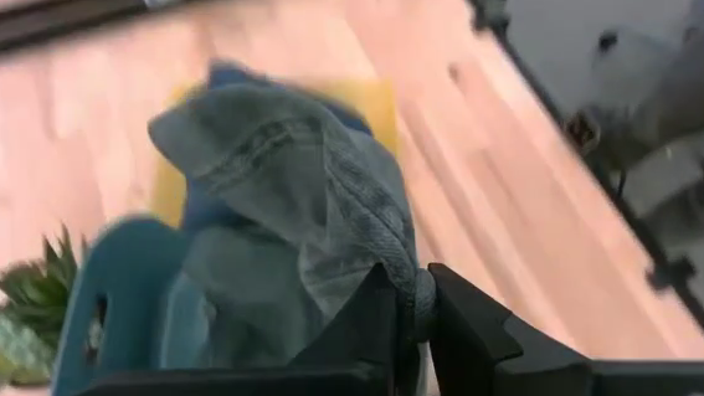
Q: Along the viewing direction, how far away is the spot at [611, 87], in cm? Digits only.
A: 159.6
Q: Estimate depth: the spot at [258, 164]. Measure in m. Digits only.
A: 0.164
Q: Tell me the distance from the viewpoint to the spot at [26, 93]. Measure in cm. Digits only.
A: 54.5
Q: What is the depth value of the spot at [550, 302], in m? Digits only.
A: 0.441
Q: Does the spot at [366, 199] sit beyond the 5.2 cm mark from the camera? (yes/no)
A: yes
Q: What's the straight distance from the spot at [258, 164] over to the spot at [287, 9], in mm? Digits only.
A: 524
